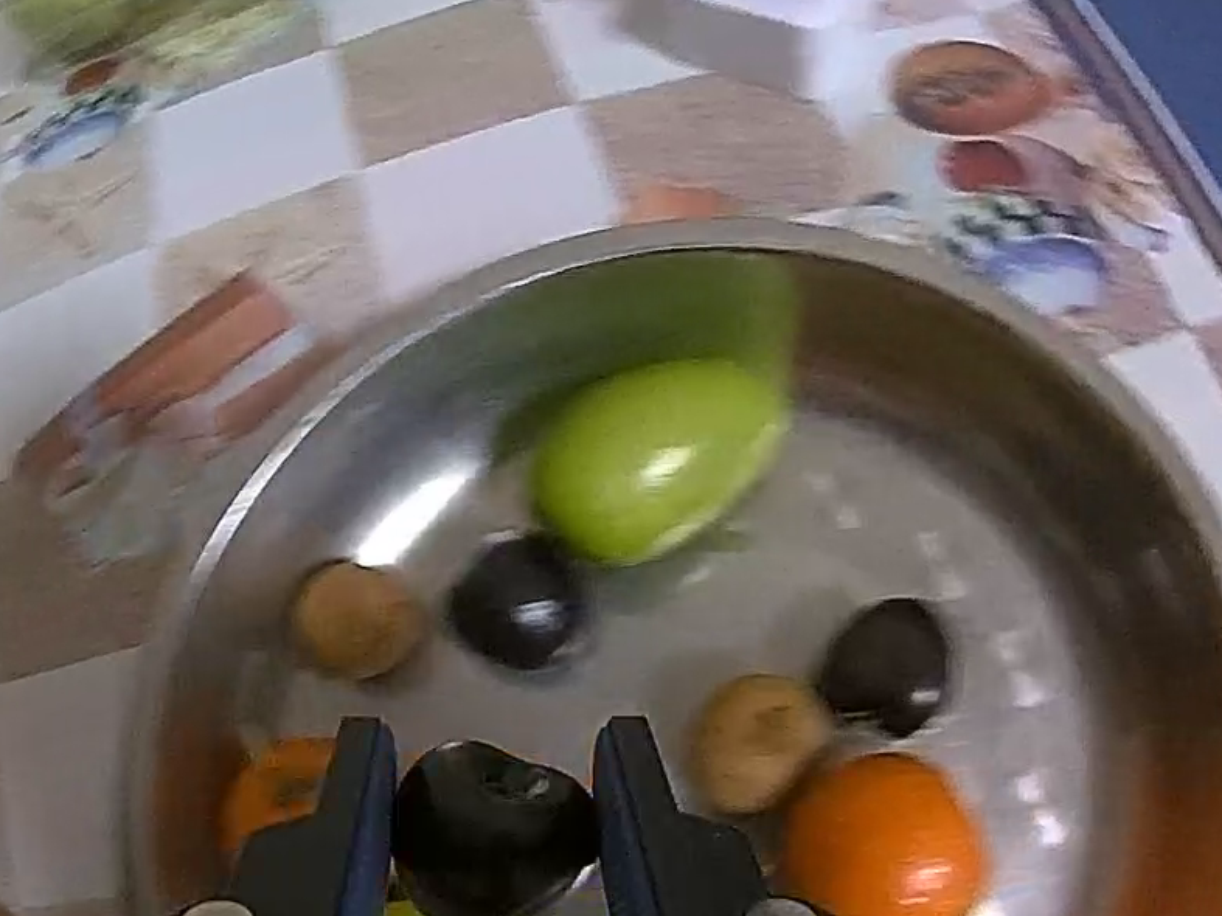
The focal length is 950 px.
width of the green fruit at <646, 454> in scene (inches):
2.0
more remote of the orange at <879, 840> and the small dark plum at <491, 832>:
orange
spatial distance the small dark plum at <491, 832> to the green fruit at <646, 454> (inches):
3.6
